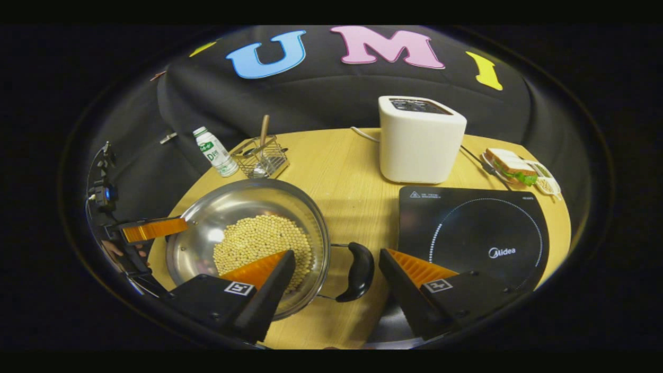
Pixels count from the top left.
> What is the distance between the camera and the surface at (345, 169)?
~13.9 inches.
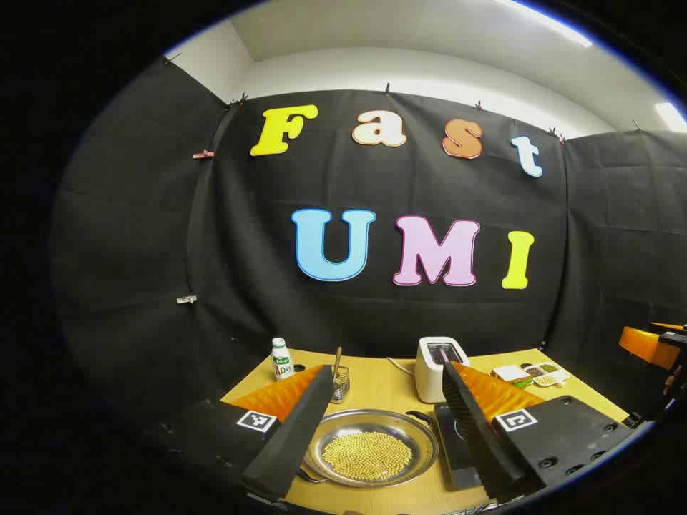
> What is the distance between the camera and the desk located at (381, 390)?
~24.2 inches.
